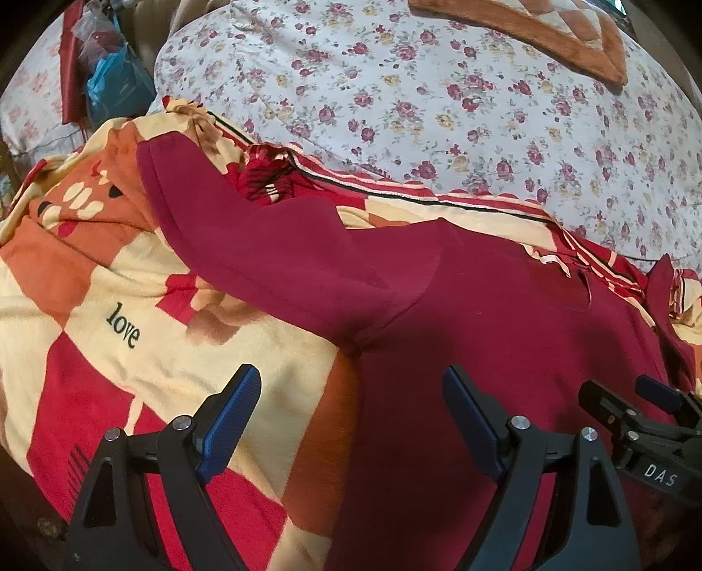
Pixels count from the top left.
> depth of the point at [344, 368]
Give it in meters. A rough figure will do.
0.16 meters
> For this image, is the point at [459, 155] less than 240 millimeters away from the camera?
nope
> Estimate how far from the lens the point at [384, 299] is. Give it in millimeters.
180 millimeters
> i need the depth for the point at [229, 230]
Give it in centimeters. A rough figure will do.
24 centimeters
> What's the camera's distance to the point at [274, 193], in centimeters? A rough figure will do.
32 centimeters
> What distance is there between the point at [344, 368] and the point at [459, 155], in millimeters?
308 millimeters
